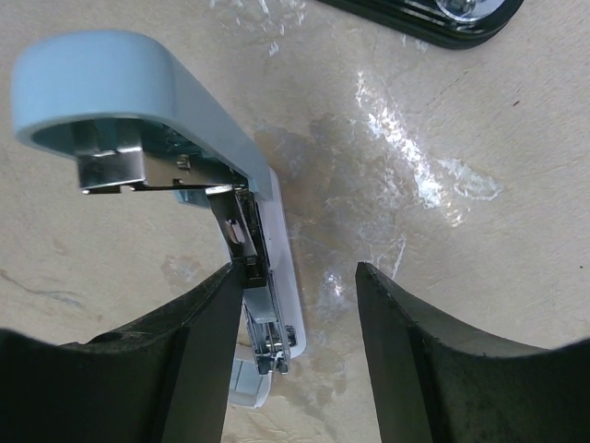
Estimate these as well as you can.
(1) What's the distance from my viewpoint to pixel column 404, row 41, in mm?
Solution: Around 149 millimeters
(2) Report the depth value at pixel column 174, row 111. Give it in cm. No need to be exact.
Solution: Around 6 centimeters
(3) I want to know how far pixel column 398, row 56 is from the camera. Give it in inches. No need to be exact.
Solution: Around 6 inches
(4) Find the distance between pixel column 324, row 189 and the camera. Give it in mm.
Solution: Around 172 millimeters
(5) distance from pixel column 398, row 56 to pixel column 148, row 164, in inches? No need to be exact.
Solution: Around 5 inches
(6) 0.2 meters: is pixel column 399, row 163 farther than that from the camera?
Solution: No
